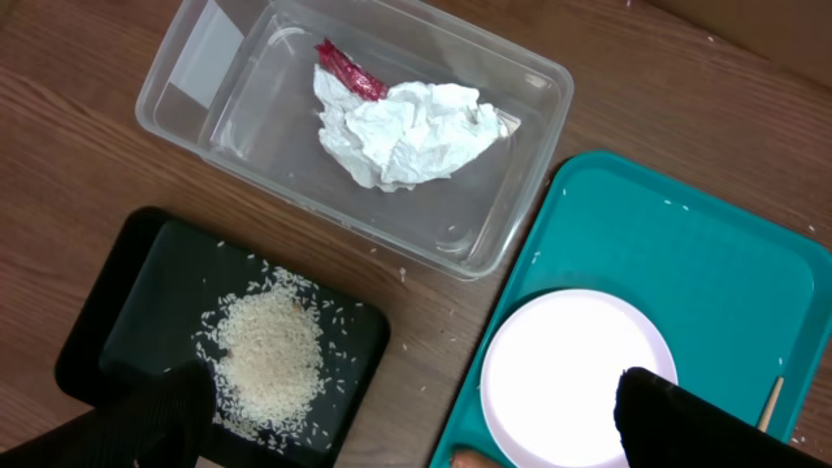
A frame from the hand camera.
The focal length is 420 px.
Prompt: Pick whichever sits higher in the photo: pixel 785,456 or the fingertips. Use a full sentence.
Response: In the photo, the fingertips appear higher than pixel 785,456.

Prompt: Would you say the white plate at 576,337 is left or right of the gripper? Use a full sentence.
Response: With respect to the fingers, the white plate at 576,337 is located on the right.

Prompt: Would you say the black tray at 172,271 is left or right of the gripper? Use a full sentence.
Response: With respect to the fingers, the black tray at 172,271 is located on the left.

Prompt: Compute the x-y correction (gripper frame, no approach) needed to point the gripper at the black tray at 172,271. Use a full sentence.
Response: The sideways and vertical offset from the gripper's axis to the black tray at 172,271 is 24.7 cm to the left and 14.6 cm down.

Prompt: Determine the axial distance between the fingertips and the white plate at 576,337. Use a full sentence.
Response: The fingertips would draw even with the white plate at 576,337 after a forward move of 25.9 cm.

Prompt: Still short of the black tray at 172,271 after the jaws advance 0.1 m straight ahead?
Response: Yes.

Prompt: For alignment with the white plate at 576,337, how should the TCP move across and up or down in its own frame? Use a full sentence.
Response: In the gripper's own frame, pointing the fingers straight at the white plate at 576,337 calls for a shift of 15.7 cm to the right and 20.2 cm down.

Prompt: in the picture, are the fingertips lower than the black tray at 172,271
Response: Yes.

